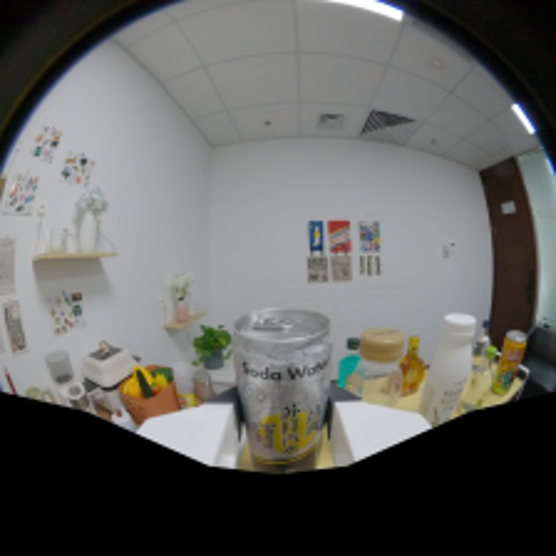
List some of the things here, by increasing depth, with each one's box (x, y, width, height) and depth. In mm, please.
1. clear jar with tan lid: [355, 328, 50, 79]; 145 mm
2. amber glass bottle: [400, 338, 24, 59]; 253 mm
3. teal bottle: [338, 338, 22, 52]; 269 mm
4. brown basket: [119, 380, 62, 44]; 480 mm
5. clear glass cup: [194, 370, 22, 32]; 590 mm
6. green potted plant: [191, 325, 40, 45]; 1290 mm
7. white vase: [176, 300, 13, 23]; 1301 mm

